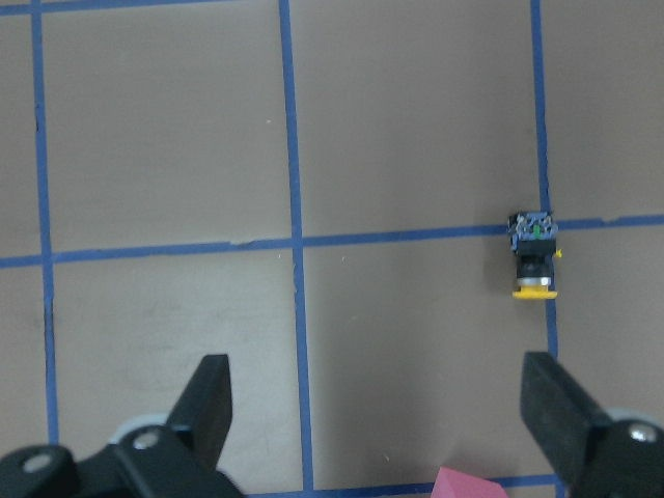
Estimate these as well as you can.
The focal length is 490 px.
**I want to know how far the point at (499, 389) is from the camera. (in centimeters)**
45.7 centimeters

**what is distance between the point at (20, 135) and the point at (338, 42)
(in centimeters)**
31.3 centimeters

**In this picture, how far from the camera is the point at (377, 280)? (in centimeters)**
45.7 centimeters

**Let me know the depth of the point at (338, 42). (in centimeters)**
45.9 centimeters

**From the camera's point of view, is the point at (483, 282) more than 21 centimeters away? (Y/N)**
Y

